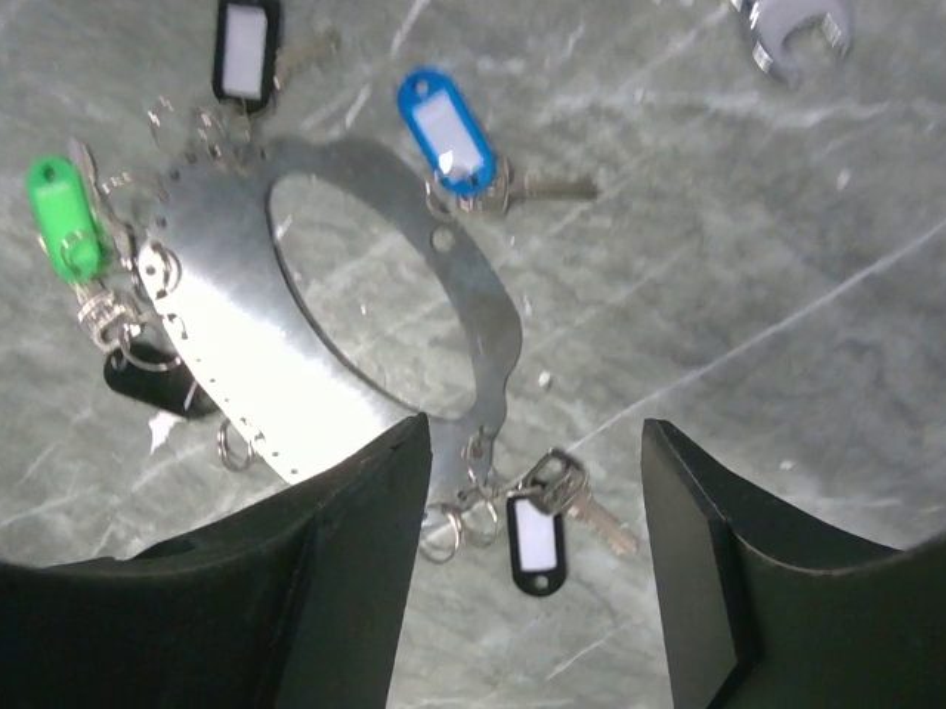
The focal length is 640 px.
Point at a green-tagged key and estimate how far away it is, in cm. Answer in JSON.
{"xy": [61, 219], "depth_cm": 24.8}
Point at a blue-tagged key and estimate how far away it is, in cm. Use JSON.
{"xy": [445, 130], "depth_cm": 23.3}
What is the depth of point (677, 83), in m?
0.229
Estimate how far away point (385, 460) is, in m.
0.114
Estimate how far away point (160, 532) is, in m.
0.270
